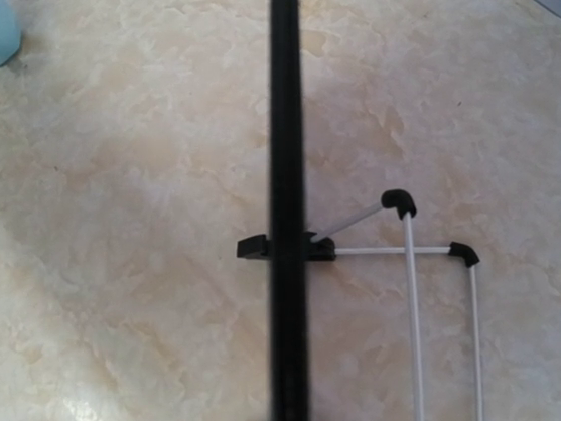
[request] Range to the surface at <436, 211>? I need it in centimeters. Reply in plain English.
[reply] The z-distance from the camera to the surface at <436, 211> is 39.6cm.
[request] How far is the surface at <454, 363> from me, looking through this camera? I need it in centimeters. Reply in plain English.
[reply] Seen from the camera, the surface at <454, 363> lies at a depth of 35.7cm.
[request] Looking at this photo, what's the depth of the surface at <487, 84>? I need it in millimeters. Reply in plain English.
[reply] Looking through the camera, the surface at <487, 84> is about 426mm away.
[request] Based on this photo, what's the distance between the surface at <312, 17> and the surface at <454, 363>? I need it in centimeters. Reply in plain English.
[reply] The surface at <454, 363> lies at a distance from the surface at <312, 17> of about 33.3cm.
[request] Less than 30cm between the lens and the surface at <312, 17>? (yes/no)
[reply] No
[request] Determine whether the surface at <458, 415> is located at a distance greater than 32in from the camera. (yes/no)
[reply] No
